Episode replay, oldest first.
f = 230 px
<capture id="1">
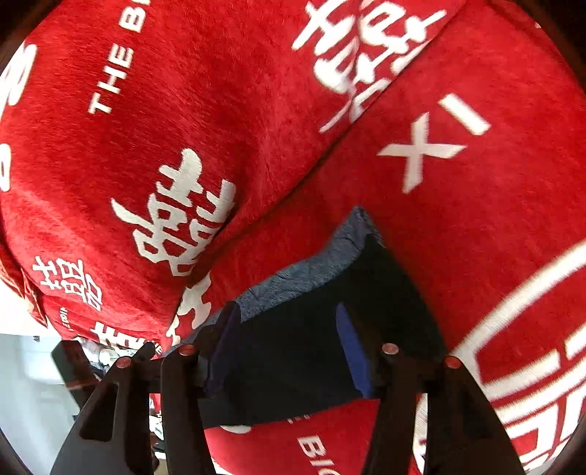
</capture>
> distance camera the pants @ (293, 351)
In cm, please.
Approx. 22.1 cm.
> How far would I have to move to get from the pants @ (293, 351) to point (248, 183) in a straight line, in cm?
Approx. 19.9 cm.
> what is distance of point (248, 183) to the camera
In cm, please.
Approx. 26.1 cm.
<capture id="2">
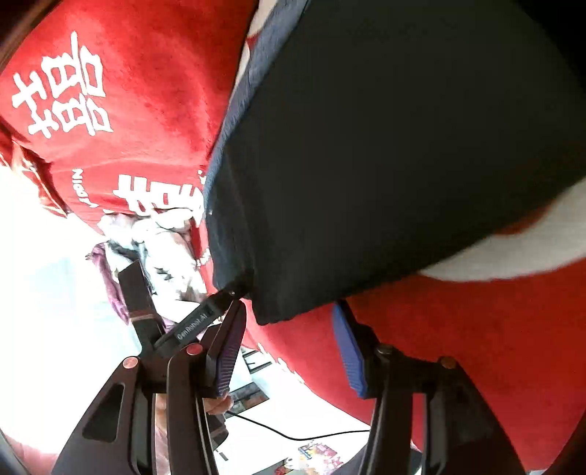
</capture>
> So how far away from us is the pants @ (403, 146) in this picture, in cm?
Approx. 7.1 cm.
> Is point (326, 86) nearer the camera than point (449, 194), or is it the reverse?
Point (449, 194).
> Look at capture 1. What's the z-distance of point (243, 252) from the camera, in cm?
Approx. 33.3 cm.
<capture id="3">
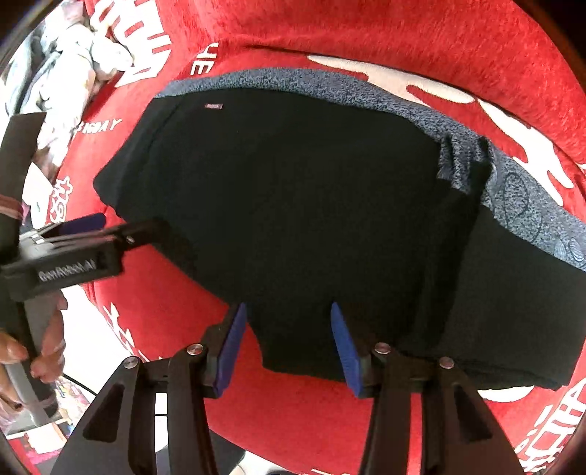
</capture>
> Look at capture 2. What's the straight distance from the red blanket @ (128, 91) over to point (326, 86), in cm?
Approx. 28.0 cm.
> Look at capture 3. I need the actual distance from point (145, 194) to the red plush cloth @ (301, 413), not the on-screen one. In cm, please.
Approx. 23.3 cm.
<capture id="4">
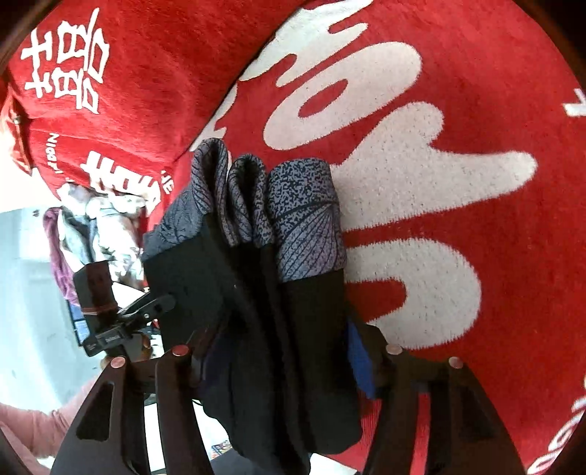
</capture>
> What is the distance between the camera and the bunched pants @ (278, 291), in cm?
Approx. 10.1 cm.
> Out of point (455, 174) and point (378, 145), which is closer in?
Point (455, 174).
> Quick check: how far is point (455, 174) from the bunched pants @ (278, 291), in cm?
Approx. 10.5 cm.
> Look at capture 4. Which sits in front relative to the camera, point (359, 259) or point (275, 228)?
Point (275, 228).
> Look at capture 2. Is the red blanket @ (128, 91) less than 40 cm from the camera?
Yep.
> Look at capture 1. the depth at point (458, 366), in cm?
Approx. 6.2 cm.
